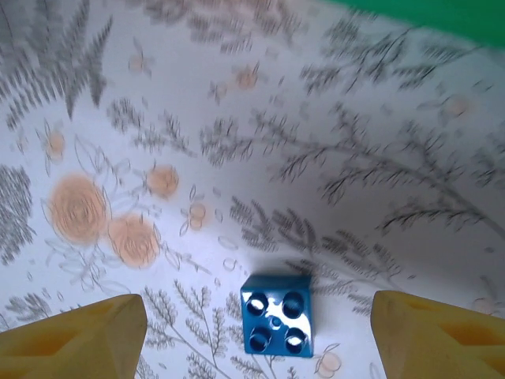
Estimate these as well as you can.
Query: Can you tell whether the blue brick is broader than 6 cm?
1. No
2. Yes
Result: 1. No
